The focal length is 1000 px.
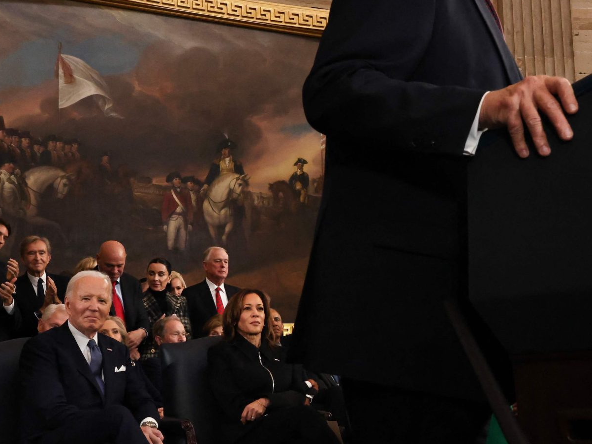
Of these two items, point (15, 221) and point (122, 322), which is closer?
point (122, 322)

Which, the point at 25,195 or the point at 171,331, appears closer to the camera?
the point at 171,331

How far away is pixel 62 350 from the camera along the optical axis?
182 inches

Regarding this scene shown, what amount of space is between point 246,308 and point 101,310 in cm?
88

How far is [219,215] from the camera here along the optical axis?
8997mm

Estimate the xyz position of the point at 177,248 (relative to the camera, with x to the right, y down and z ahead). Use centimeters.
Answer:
(-101, 23, 876)

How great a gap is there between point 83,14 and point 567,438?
26.7 ft

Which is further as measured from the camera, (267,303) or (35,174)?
(35,174)

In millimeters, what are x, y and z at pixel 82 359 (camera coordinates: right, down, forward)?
(-961, 624, 4684)

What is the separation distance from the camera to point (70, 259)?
825cm

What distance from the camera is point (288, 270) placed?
9259 millimetres

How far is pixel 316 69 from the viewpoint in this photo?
4.19 ft

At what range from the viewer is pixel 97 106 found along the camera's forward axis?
8625 millimetres

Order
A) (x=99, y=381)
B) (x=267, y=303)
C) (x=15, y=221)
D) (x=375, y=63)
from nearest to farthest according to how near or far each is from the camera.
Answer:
(x=375, y=63)
(x=99, y=381)
(x=267, y=303)
(x=15, y=221)

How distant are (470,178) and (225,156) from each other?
7997mm

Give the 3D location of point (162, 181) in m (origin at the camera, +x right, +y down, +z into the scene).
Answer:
(-1.13, -0.34, 8.75)

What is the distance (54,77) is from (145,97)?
0.78 meters

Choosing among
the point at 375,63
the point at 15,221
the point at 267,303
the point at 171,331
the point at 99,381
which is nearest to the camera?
the point at 375,63

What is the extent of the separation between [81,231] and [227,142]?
1564mm

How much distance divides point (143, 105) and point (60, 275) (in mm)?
1996

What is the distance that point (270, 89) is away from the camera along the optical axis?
30.7ft

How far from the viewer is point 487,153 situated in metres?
1.13

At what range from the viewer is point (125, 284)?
7406 millimetres
